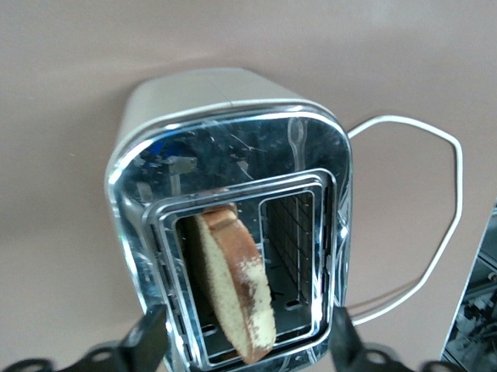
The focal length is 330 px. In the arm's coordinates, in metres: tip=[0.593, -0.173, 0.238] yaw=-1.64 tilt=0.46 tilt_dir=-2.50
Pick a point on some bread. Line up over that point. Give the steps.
Bread: pixel (233, 283)
Where the gripper would land: (245, 300)
Error right in the picture ≈ -0.005 m
Error up in the picture ≈ 0.008 m
Picture right, in the arm's axes = (cos(yaw), sin(yaw)) = (cos(-1.64), sin(-1.64)) = (-0.069, -0.998)
Picture up, in the arm's axes = (-sin(yaw), cos(yaw)) = (0.998, -0.069)
Move = error right × picture right + error up × picture up = -0.005 × (-0.069, -0.998) + 0.008 × (0.998, -0.069) = (0.008, 0.004) m
Goal = tip + move = (0.593, -0.173) + (0.008, 0.004) = (0.601, -0.169) m
Distance to move = √(0.008² + 0.004²) = 0.009 m
Lined up already (within 0.02 m)? 0.009 < 0.02, so yes
